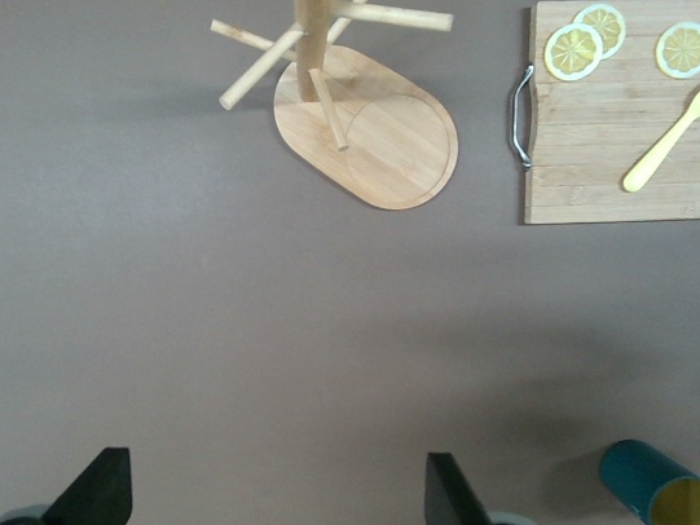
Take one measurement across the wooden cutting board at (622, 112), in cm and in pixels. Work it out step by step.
True size ≈ 23.7 cm
Opposite edges: (622, 0), (622, 220)
Apparent size = 220 − 0 = 220 px
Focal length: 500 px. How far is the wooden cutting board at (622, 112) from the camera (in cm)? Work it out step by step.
Depth = focal length × true size ÷ apparent size = 500 × 23.7 ÷ 220 = 53.9 cm
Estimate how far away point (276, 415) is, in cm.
61.9
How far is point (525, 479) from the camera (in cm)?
63.8
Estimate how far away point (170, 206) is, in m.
0.580
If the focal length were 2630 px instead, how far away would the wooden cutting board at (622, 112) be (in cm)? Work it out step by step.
Depth = focal length × true size ÷ apparent size = 2630 × 23.7 ÷ 220 = 283.3 cm
